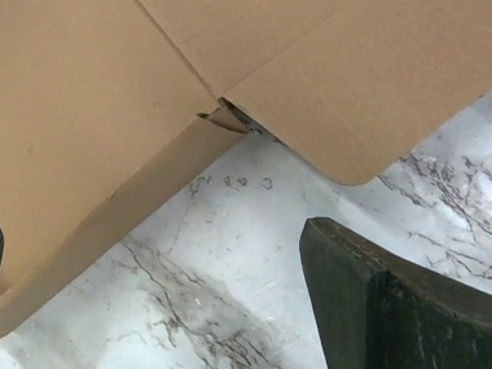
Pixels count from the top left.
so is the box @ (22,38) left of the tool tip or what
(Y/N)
Y
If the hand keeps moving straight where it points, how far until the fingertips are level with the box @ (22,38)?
It's 16.6 centimetres.
